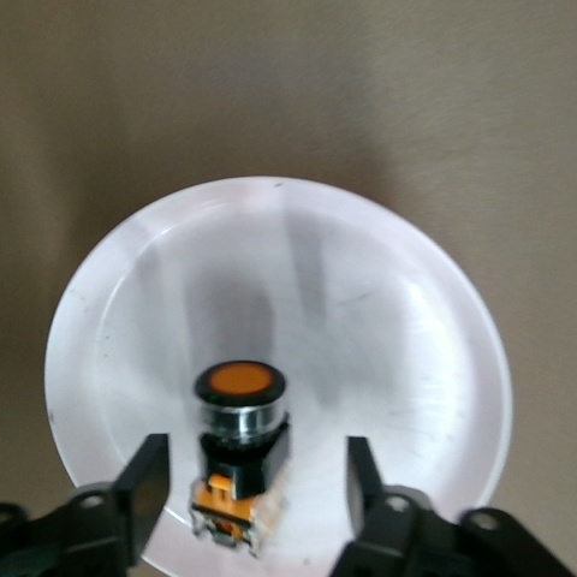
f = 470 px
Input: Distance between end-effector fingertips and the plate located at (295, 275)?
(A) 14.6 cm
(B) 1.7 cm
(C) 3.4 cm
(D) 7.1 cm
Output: D
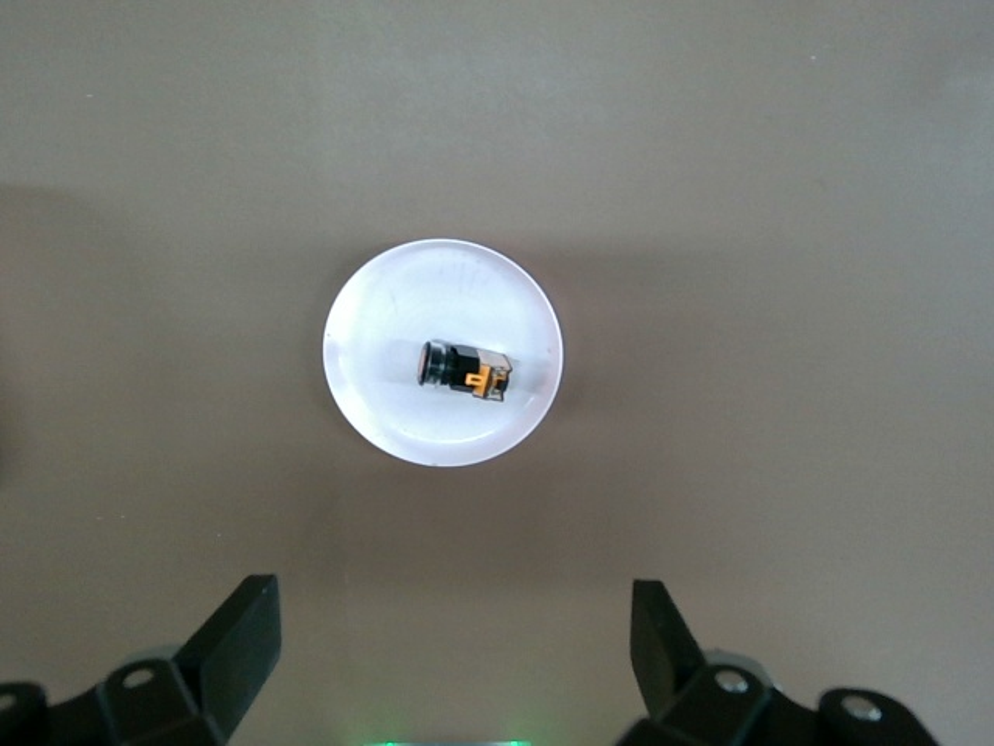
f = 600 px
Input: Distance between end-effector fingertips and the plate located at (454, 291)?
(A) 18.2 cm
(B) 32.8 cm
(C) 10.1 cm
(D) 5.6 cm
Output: B
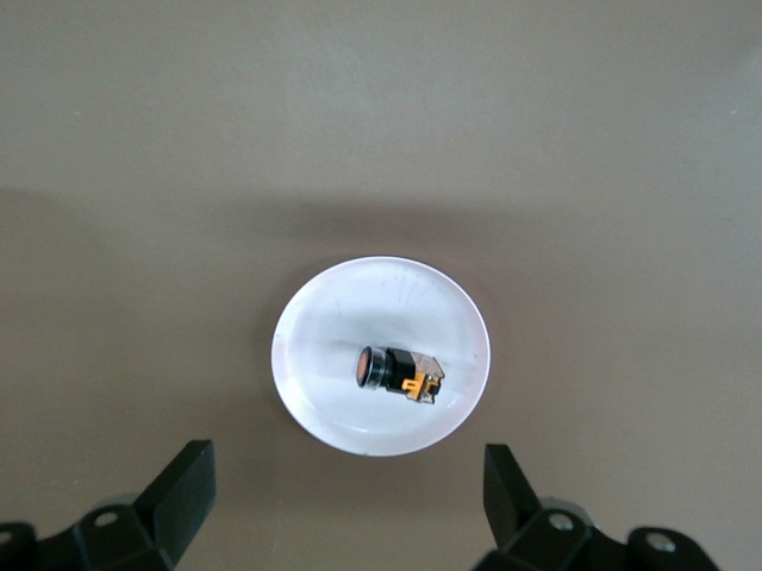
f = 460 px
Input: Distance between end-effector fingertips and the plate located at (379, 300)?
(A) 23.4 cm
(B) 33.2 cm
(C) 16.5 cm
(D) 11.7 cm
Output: A
